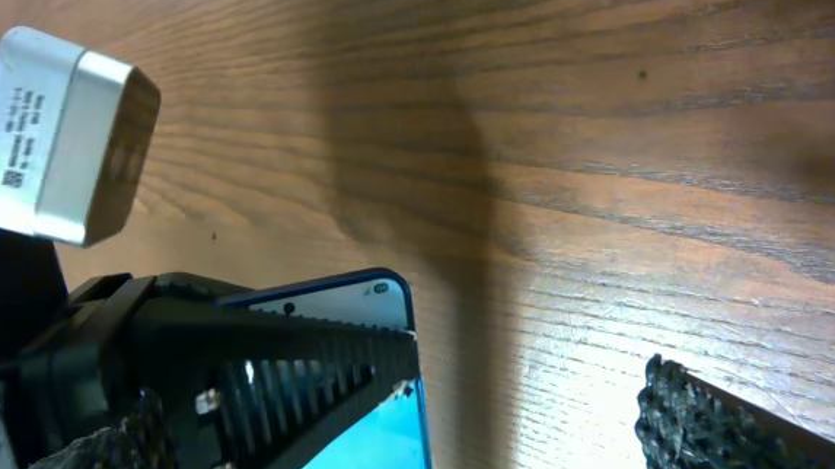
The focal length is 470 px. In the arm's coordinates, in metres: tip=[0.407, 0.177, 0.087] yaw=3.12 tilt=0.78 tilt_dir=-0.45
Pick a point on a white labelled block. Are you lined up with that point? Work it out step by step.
White labelled block: pixel (61, 139)
Where the gripper would land if lowered straight down: (573, 326)
Gap right in the image ≈ -0.062 m
Gap up in the image ≈ 0.058 m
Image right, in the arm's axes = (cos(yaw), sin(yaw)) = (cos(3.12), sin(3.12)) = (-1.000, 0.022)
Image up, in the arm's axes = (-sin(yaw), cos(yaw)) = (-0.022, -1.000)
Move = gap right × image right + gap up × image up = -0.062 × (-1.000, 0.022) + 0.058 × (-0.022, -1.000) = (0.061, -0.059) m
Goal = tip + move = (0.407, 0.177) + (0.061, -0.059) = (0.468, 0.118) m
Distance to move = √(0.061² + (-0.059)²) = 0.085 m
Lined up (within 0.02 m)? 0.085 ≥ 0.02, so no
